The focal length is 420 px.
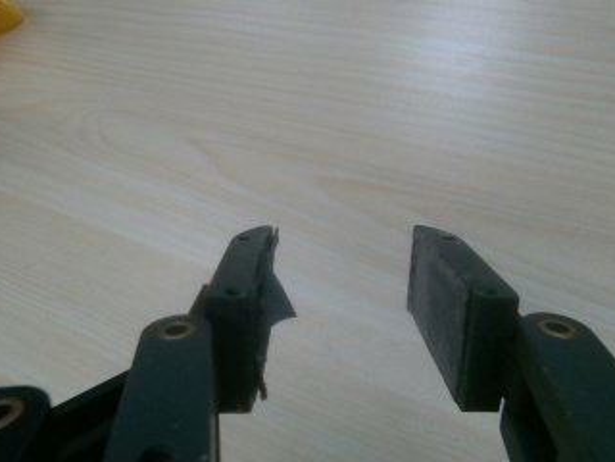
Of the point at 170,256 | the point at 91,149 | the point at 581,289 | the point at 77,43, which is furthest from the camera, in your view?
the point at 77,43

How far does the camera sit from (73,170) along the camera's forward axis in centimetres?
24.9

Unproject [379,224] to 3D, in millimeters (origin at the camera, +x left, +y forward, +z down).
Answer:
(-34, 199, -3)

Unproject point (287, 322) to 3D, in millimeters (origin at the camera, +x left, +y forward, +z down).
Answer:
(9, 179, 39)

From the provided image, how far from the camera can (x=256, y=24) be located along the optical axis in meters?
0.30

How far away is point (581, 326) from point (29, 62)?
38.9 centimetres

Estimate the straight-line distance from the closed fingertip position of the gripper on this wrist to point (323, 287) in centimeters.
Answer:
7.6

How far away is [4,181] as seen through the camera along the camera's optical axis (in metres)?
0.25

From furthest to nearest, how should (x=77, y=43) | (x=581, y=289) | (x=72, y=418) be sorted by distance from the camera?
(x=77, y=43) > (x=581, y=289) > (x=72, y=418)

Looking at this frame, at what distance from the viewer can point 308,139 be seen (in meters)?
0.23

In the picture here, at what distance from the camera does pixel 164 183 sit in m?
0.23

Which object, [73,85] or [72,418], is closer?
[72,418]

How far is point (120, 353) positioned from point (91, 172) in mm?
118

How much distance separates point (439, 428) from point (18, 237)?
231mm

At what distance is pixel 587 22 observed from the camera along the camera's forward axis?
0.25 m

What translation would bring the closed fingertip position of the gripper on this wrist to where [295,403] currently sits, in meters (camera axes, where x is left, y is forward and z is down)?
(0.013, 0.049, 0.060)

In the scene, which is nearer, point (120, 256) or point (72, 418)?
point (72, 418)

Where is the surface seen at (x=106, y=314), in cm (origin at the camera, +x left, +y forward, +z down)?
(9.4, 19.4, 3.9)

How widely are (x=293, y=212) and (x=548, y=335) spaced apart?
15.1 centimetres

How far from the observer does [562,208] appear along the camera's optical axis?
0.19m

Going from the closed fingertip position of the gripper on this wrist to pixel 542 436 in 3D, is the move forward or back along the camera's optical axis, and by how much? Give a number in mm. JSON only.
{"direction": "back", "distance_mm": 49}

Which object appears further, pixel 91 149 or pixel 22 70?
pixel 22 70

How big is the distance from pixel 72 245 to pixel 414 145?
18.8 centimetres

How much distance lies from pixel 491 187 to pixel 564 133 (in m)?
0.05

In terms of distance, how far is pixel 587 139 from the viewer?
207 millimetres

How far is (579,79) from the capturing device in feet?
0.75

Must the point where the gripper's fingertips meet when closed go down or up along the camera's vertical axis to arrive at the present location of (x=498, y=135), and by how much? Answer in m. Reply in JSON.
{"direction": "up", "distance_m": 0.056}
